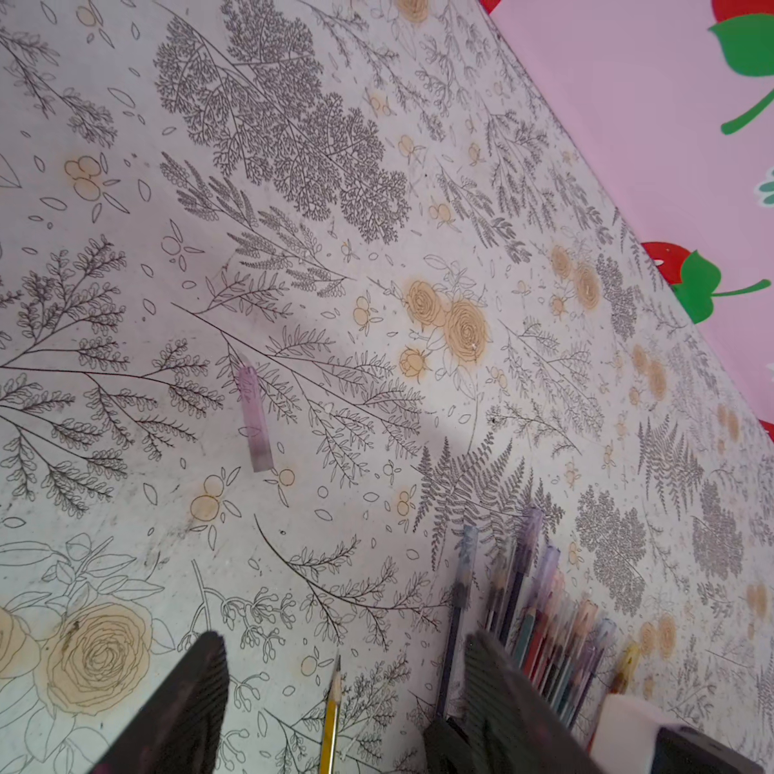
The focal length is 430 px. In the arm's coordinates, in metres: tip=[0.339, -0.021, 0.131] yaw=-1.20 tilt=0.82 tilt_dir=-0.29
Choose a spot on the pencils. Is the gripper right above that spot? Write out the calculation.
Pencils: at (551, 629)
Going straight down, the gripper lands at: (205, 556)
Gap right in the picture ≈ 0.248 m
Gap up in the picture ≈ -0.073 m
Picture right, in the arm's axes = (cos(yaw), sin(yaw)) = (cos(-1.20), sin(-1.20)) = (0.362, -0.932)
Picture up, in the arm's axes = (-sin(yaw), cos(yaw)) = (0.932, 0.362)
Move = gap right × picture right + gap up × picture up = 0.248 × (0.362, -0.932) + (-0.073) × (0.932, 0.362) = (0.022, -0.258) m
Target = tip + move = (0.339, -0.021) + (0.022, -0.258) = (0.361, -0.279) m
Length of the move = √(0.022² + (-0.258)²) = 0.259 m
Lined up (within 0.02 m)? 0.259 ≥ 0.02, so no
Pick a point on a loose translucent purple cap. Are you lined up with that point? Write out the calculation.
Loose translucent purple cap: at (255, 419)
Going straight down, the gripper lands at: (205, 556)
Gap right in the picture ≈ 0.021 m
Gap up in the picture ≈ 0.059 m
Picture right, in the arm's axes = (cos(yaw), sin(yaw)) = (cos(-1.20), sin(-1.20)) = (0.362, -0.932)
Picture up, in the arm's axes = (-sin(yaw), cos(yaw)) = (0.932, 0.362)
Move = gap right × picture right + gap up × picture up = 0.021 × (0.362, -0.932) + 0.059 × (0.932, 0.362) = (0.063, 0.002) m
Target = tip + move = (0.339, -0.021) + (0.063, 0.002) = (0.402, -0.019) m
Length of the move = √(0.063² + 0.002²) = 0.063 m
Lined up (within 0.02 m)? 0.063 ≥ 0.02, so no
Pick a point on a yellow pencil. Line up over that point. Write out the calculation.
Yellow pencil: at (329, 727)
Going straight down, the gripper lands at: (205, 556)
Gap right in the picture ≈ 0.064 m
Gap up in the picture ≈ -0.084 m
Picture right, in the arm's axes = (cos(yaw), sin(yaw)) = (cos(-1.20), sin(-1.20)) = (0.362, -0.932)
Picture up, in the arm's axes = (-sin(yaw), cos(yaw)) = (0.932, 0.362)
Move = gap right × picture right + gap up × picture up = 0.064 × (0.362, -0.932) + (-0.084) × (0.932, 0.362) = (-0.055, -0.090) m
Target = tip + move = (0.339, -0.021) + (-0.055, -0.090) = (0.284, -0.111) m
Length of the move = √((-0.055)² + (-0.090)²) = 0.105 m
Lined up before moving (within 0.02 m)? 0.105 ≥ 0.02, so no
